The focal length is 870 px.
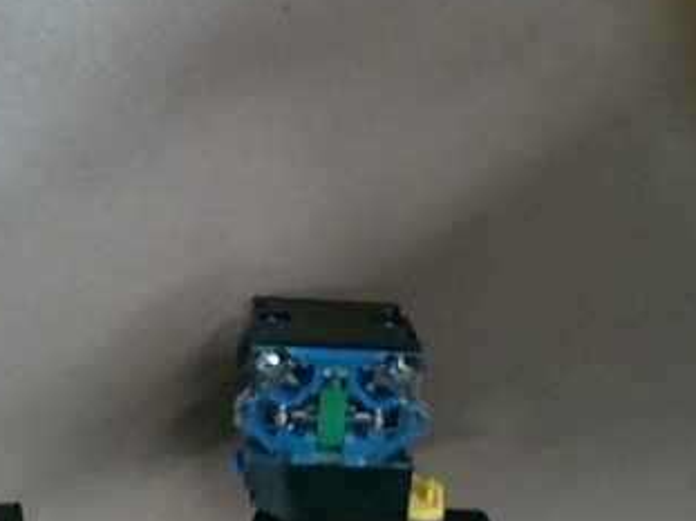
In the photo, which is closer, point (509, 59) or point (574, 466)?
point (509, 59)

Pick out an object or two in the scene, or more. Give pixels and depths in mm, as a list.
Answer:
- yellow button (325, 479): 157 mm

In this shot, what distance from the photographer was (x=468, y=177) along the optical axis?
0.18m

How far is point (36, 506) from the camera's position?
19.6 centimetres

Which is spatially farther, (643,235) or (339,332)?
(643,235)

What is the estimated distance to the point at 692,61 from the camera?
179mm

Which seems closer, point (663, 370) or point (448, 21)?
point (448, 21)

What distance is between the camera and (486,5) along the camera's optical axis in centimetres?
17.3

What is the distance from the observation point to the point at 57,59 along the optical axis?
169mm

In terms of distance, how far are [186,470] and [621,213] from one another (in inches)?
4.37

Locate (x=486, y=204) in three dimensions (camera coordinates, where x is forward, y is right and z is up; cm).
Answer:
(18.5, 2.9, 1.2)

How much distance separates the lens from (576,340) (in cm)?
19.6

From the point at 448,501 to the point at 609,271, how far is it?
0.212 ft

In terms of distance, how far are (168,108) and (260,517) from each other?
8.3 cm

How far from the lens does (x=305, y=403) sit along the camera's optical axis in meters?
0.16

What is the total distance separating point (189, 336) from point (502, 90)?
0.08 meters

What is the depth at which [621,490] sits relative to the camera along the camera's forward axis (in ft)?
0.68

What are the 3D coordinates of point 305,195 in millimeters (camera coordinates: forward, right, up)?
(181, -9, 14)
